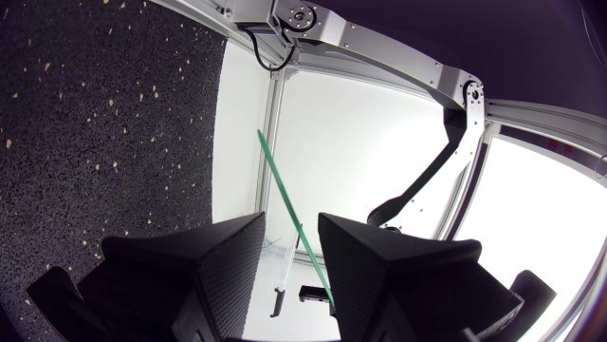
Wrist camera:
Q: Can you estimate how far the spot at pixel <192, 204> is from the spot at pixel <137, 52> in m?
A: 0.238 meters.
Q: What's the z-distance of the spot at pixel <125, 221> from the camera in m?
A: 0.167 meters.
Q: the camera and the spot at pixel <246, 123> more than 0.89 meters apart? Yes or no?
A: No.
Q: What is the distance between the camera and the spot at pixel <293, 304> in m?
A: 0.619 meters.
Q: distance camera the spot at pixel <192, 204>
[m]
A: 0.308 meters.
